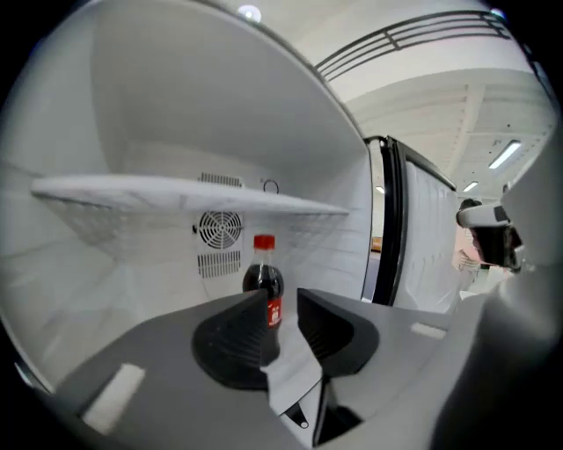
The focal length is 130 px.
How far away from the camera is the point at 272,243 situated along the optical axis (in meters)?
0.173

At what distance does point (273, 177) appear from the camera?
319 mm

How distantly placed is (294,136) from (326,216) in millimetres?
166

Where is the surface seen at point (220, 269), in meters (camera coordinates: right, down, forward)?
(-0.123, 0.090, 0.245)

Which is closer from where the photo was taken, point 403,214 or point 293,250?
point 403,214

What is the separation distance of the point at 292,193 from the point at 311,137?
0.169m

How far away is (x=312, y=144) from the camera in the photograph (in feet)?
0.646

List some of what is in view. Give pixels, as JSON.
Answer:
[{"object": "bottle", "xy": [265, 286]}]

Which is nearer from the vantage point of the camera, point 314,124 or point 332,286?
point 314,124

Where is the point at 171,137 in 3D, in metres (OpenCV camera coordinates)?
(-0.170, -0.135, 0.148)

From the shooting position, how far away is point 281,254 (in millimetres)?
346

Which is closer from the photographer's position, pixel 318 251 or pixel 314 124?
pixel 314 124

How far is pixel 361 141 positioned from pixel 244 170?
227 millimetres

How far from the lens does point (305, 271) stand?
308 millimetres

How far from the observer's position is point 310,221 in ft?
0.983

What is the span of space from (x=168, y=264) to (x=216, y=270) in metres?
0.090

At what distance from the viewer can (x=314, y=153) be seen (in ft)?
0.741

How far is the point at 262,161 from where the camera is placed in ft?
0.871
